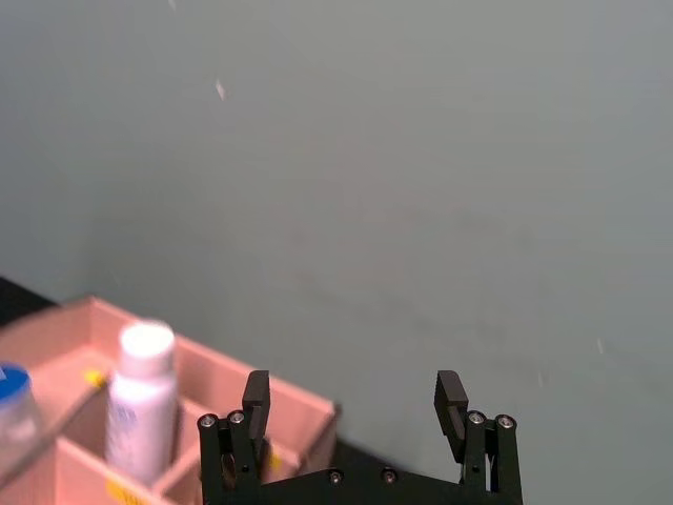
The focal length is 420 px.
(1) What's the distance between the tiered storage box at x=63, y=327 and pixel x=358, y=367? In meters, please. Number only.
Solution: 0.303
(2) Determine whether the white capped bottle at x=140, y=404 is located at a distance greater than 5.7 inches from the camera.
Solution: yes
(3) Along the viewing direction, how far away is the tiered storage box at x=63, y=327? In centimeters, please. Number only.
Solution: 39.0
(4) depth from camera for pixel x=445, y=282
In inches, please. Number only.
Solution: 16.5
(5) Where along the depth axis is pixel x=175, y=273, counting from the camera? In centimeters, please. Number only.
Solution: 55.1
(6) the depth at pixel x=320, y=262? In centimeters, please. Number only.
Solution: 46.8
